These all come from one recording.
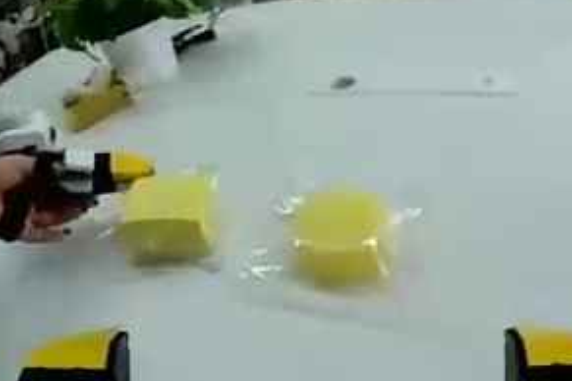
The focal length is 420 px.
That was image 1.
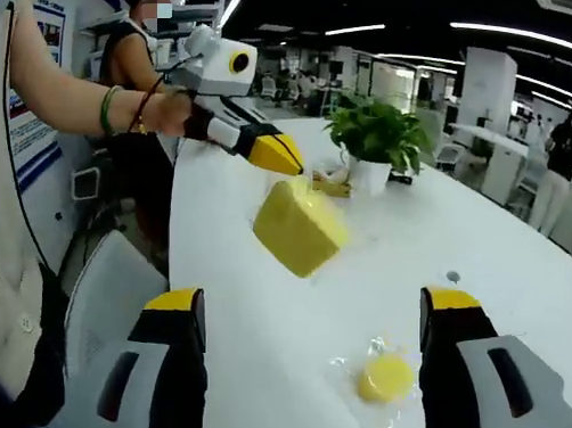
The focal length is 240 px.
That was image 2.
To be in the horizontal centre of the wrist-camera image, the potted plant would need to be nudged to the left.
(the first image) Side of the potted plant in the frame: left.
